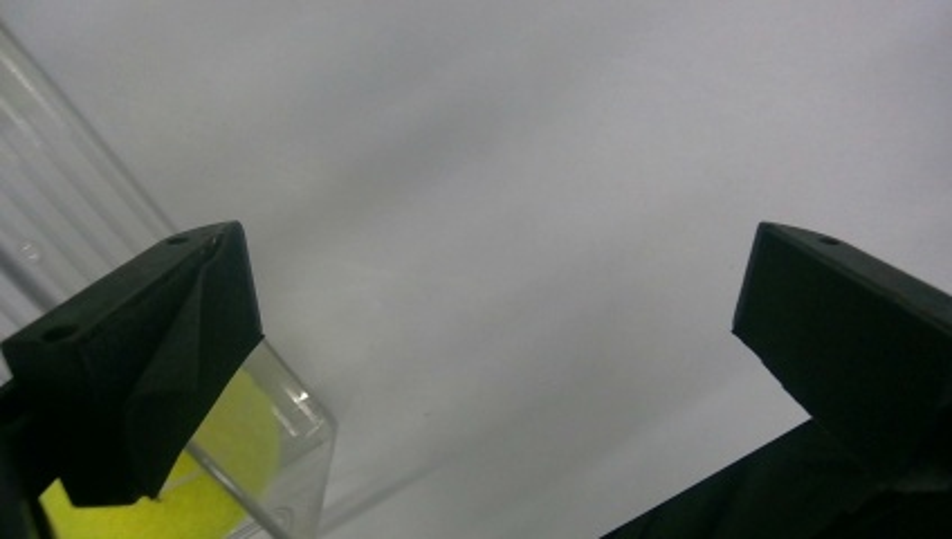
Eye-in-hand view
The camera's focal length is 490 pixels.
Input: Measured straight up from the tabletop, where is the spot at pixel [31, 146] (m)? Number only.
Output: 0.000
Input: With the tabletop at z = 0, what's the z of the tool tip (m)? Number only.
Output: 0.088
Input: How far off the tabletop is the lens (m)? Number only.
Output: 0.191
